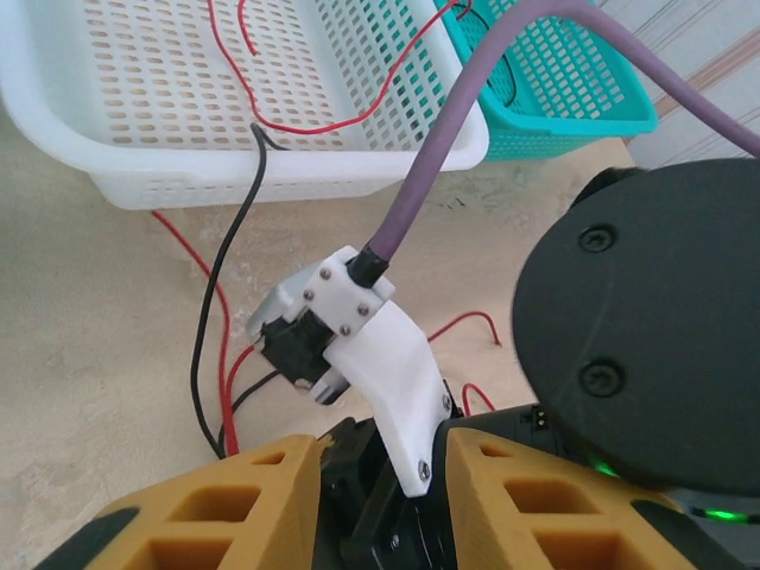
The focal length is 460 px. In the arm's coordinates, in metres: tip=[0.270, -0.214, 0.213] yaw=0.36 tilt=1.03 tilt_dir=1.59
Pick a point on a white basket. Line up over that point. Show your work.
White basket: pixel (122, 88)
Going straight down, the gripper lands at: (198, 493)
Offset right in the picture: about -0.095 m
Offset up in the picture: about 0.241 m
Picture right, in the arm's axes = (cos(yaw), sin(yaw)) = (cos(0.36), sin(0.36)) = (0.936, 0.352)
Picture up, in the arm's axes = (-sin(yaw), cos(yaw)) = (-0.352, 0.936)
Move = offset right * picture right + offset up * picture up = -0.095 * (0.936, 0.352) + 0.241 * (-0.352, 0.936) = (-0.174, 0.192) m
Target = tip + move = (0.270, -0.214) + (-0.174, 0.192) = (0.096, -0.022) m
Length of the move = sqrt((-0.174)^2 + 0.192^2) = 0.259 m
Already lined up (within 0.02 m)? 0.259 >= 0.02, so no
